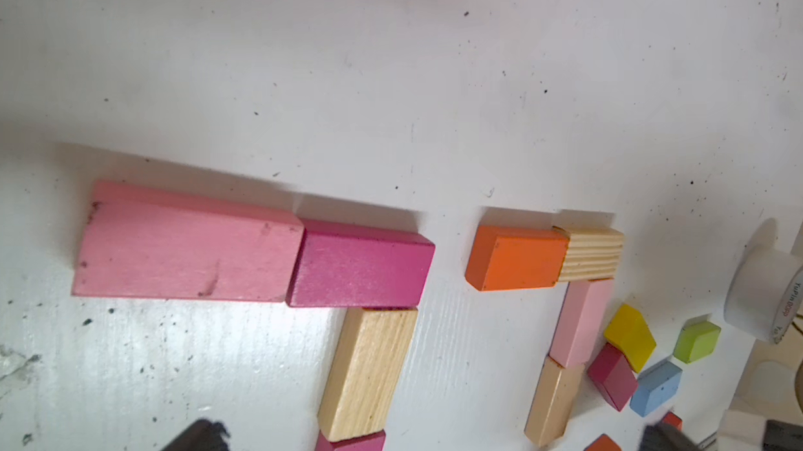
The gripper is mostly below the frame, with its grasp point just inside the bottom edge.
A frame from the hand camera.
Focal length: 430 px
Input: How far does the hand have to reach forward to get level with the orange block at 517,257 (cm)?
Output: about 12.7 cm
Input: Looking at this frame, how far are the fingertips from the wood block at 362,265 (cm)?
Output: about 8.6 cm
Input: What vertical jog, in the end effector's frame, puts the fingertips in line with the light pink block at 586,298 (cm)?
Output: down 9.2 cm
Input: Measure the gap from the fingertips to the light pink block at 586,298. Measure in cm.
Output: about 20.9 cm
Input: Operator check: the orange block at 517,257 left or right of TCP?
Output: right
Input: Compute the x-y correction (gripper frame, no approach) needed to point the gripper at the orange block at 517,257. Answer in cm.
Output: right 4.3 cm; down 4.0 cm
